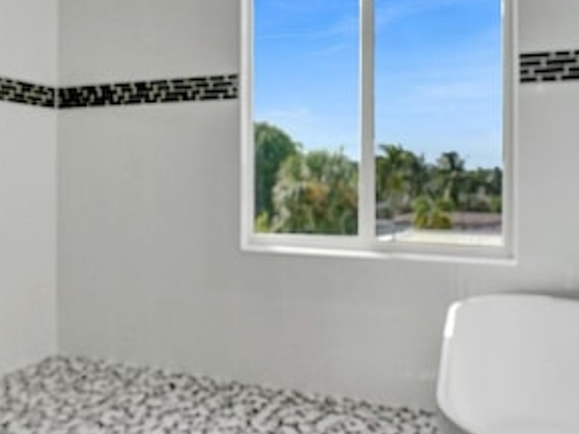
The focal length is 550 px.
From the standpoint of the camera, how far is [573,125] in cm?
252

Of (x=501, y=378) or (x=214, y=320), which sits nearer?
(x=501, y=378)

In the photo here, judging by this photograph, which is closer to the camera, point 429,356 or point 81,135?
point 429,356

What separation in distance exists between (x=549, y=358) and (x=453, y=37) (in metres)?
1.51

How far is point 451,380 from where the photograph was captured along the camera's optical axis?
180 centimetres

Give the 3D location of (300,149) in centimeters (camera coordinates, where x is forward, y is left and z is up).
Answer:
(300, -5, 38)

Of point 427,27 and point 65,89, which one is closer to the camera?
point 427,27

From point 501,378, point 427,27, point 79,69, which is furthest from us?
point 79,69

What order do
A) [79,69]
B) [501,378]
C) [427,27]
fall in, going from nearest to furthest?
[501,378] < [427,27] < [79,69]

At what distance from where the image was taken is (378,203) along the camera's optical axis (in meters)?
2.88

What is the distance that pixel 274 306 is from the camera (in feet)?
9.68

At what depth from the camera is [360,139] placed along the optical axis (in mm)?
2873

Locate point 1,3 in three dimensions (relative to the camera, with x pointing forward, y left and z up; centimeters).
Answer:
(285, 161, 119)

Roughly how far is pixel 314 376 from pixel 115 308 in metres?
1.23

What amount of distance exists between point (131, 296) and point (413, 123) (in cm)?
185

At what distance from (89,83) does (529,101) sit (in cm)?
242

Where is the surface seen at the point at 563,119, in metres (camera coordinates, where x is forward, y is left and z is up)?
(2.52, -1.20, 0.45)

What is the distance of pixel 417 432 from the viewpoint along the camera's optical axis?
253cm

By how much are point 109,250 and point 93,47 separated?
1236 mm

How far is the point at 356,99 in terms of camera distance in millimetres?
2871

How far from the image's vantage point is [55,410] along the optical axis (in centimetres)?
262

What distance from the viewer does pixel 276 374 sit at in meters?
2.97

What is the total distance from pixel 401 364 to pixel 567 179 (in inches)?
44.7
